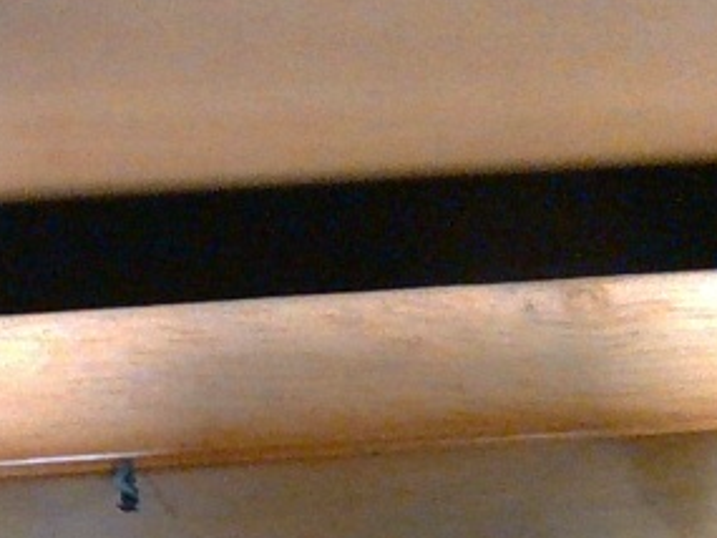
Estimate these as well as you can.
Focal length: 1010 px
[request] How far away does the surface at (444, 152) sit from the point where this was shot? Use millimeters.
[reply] approximately 76 mm
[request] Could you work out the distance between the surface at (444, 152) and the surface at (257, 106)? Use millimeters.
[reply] approximately 14 mm
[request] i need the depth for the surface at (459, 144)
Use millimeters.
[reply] approximately 76 mm
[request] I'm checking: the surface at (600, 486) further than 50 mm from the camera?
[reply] yes
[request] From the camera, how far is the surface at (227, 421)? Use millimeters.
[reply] approximately 72 mm
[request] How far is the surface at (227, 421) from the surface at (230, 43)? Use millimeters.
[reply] approximately 26 mm
